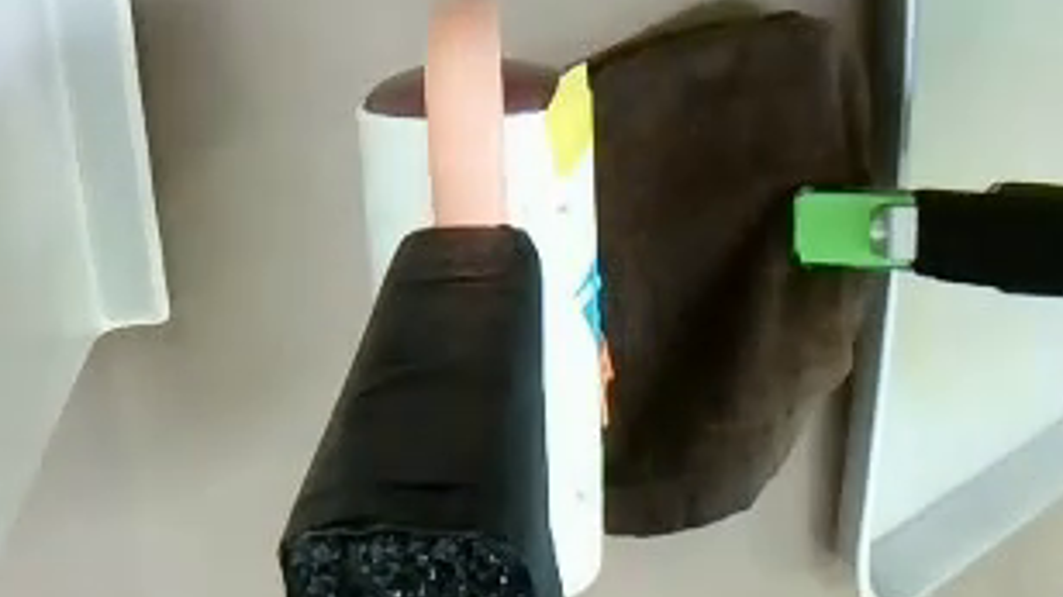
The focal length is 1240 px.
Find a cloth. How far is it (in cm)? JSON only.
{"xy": [729, 108], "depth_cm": 38.7}
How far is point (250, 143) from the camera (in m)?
0.31
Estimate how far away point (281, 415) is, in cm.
34.9
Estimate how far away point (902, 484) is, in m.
0.57
